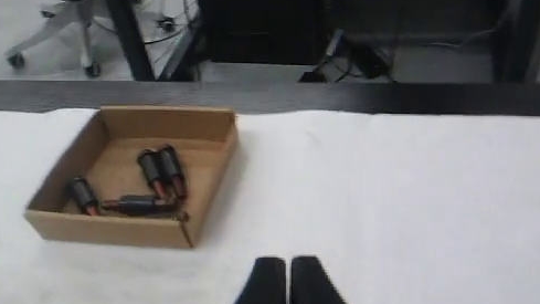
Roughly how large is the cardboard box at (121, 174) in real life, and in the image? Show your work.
Physical size ≈ 16.4 cm
Edges: (51, 171), (221, 179)
Apparent size = sqrt((221 - 51)^2 + (179 - 171)^2) = 170 px
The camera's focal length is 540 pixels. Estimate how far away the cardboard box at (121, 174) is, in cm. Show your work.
Distance = focal length * physical size / apparent size = 540 * 16.4 / 170 = 52.1 cm
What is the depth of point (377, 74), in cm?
184.8
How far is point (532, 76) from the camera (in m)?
1.485
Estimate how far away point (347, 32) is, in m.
1.995
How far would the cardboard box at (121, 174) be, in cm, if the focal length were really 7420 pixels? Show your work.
Distance = focal length * physical size / apparent size = 7420 * 16.4 / 170 = 715.8 cm
